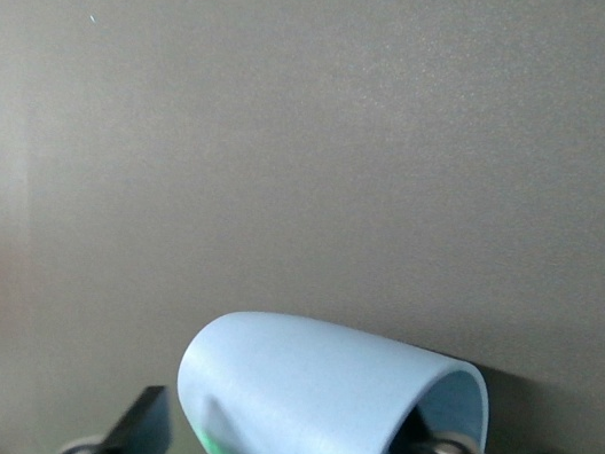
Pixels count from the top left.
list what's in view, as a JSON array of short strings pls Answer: ["light blue cup", "grey surface", "dark gripper parts"]
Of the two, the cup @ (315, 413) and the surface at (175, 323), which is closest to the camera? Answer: cup @ (315, 413)
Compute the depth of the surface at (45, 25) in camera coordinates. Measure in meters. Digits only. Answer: 0.400
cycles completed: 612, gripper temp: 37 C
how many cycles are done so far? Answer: 612 cycles
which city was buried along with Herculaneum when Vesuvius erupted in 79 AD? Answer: Pompeii was buried in the same eruption.
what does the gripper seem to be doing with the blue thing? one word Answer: grasping
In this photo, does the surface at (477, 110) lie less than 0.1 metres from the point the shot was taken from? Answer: No.
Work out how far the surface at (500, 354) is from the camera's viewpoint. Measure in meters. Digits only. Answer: 0.154
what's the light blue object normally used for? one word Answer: drinking
